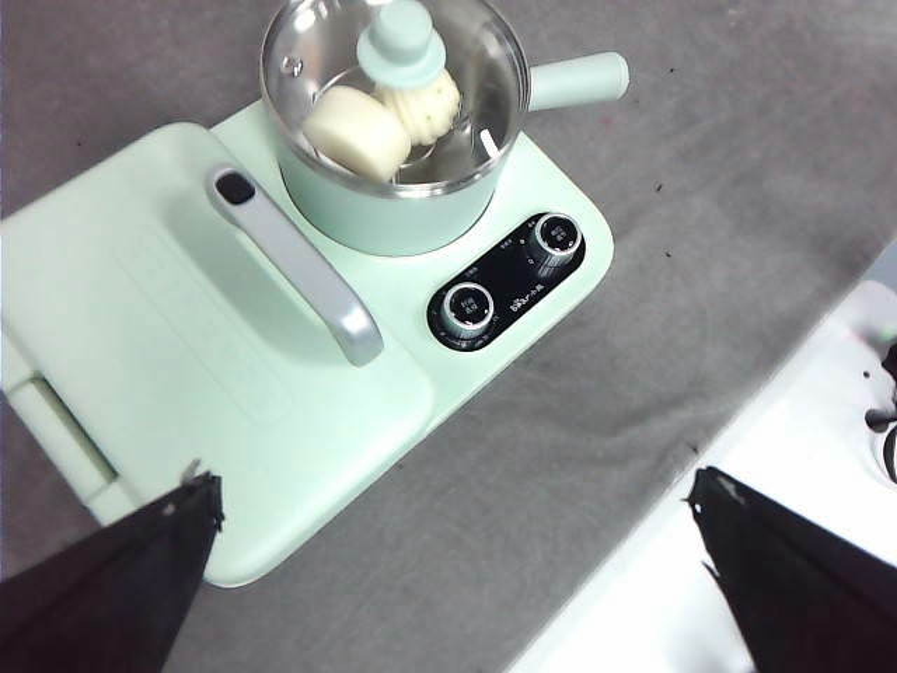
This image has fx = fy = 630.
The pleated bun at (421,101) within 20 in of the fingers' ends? yes
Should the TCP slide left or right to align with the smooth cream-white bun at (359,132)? left
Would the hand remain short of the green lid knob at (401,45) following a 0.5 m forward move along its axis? no
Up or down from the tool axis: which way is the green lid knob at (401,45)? up
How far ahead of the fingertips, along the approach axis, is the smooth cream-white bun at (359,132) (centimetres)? 28.3
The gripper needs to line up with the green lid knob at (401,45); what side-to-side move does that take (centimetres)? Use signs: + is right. -3.1
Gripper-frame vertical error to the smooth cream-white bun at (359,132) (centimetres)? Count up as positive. 5.3
